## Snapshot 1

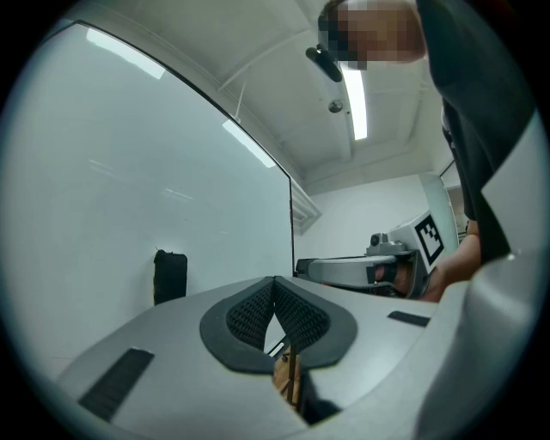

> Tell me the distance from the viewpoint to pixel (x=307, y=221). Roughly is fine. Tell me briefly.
It's about 3.2 m away.
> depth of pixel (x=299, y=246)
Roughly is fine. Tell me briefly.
3.1 m, roughly.
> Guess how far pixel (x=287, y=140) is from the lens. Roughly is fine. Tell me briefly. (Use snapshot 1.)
The depth is 2.5 m.
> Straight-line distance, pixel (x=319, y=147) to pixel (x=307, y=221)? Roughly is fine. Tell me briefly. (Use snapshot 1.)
1.8 m
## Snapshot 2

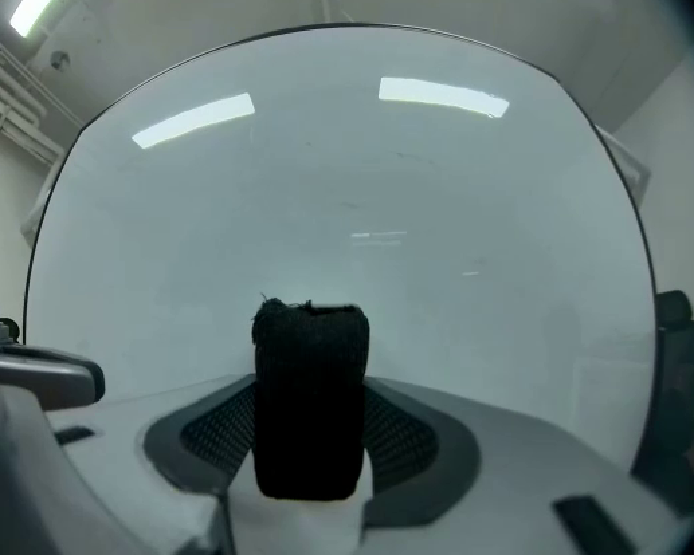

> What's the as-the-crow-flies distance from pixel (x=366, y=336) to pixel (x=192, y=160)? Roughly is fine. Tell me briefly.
They're about 0.2 m apart.
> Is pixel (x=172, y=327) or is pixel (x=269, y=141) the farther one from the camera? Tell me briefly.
Looks like pixel (x=269, y=141).
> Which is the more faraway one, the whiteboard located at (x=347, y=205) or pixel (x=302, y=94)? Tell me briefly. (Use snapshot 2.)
My answer is pixel (x=302, y=94).
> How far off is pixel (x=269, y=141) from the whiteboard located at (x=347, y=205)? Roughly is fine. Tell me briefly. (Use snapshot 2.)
Around 0.1 m, point to point.
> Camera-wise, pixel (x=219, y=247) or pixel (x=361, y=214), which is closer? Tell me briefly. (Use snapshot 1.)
The closer one is pixel (x=219, y=247).
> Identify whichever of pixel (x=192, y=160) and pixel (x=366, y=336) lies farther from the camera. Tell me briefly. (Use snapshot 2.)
I'd go with pixel (x=192, y=160).
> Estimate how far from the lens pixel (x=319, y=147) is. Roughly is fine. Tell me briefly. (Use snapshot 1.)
Its depth is about 2.7 m.
